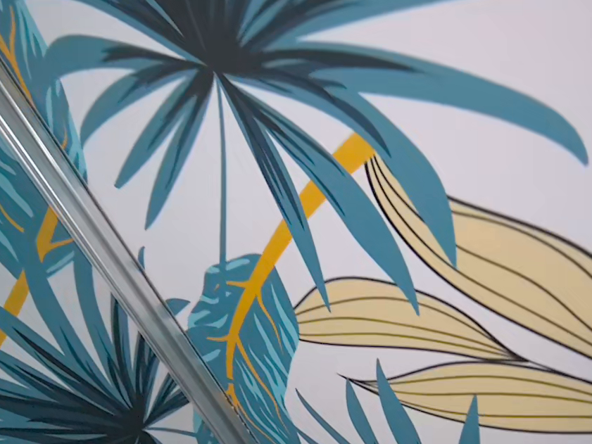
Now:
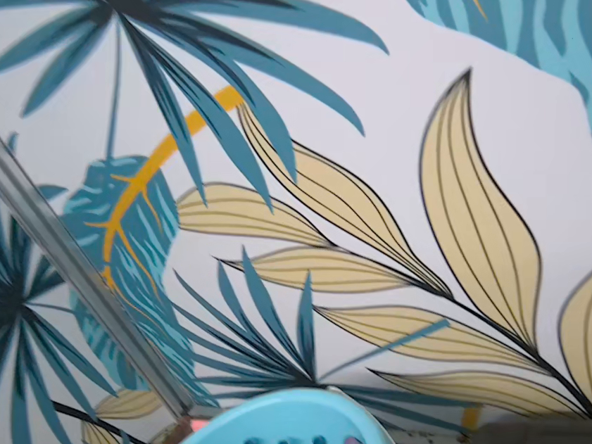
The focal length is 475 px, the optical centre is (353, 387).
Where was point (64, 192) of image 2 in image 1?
[187, 305]
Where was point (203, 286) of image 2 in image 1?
[329, 411]
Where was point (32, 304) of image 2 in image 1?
[152, 428]
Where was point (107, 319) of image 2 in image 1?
[230, 442]
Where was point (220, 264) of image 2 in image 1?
[349, 384]
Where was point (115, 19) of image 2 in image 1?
[215, 84]
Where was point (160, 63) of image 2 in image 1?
[265, 126]
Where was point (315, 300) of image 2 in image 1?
[485, 439]
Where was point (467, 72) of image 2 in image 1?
out of view
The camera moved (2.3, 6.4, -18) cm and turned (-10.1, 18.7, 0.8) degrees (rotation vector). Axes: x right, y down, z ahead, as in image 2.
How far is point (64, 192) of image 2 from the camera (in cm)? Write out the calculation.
Match in image 1: (187, 305)
Lens distortion: small, but non-square pixels can throw off triangulation
Depth ≈ 59.6 cm
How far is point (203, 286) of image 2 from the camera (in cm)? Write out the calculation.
Match in image 1: (329, 411)
Lens distortion: small, but non-square pixels can throw off triangulation
Depth ≈ 60.1 cm
